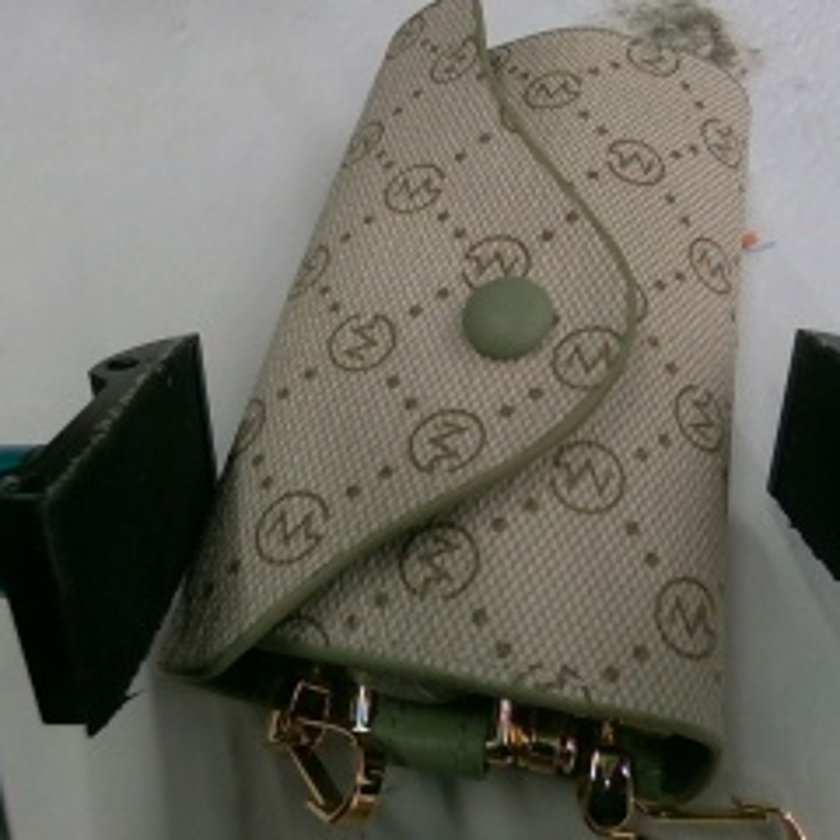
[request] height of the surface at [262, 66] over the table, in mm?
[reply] 0mm
